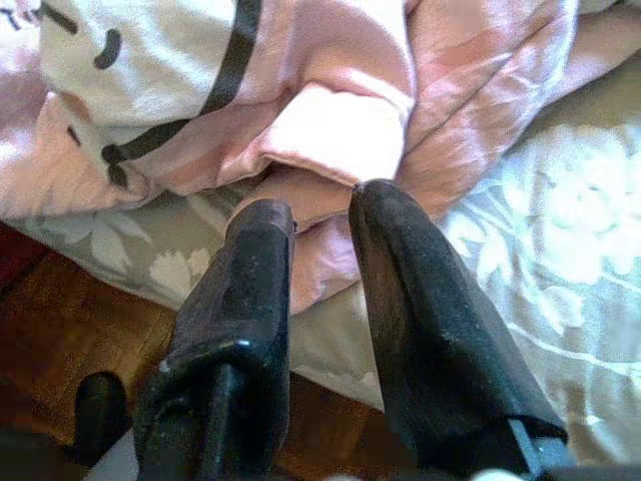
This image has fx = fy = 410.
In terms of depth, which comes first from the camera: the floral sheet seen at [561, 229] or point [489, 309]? point [489, 309]
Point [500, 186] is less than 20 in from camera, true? Yes
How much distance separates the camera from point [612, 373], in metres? 0.255
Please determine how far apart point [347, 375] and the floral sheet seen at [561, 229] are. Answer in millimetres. 179
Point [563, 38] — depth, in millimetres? 209
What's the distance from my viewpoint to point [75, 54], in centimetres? 17.0
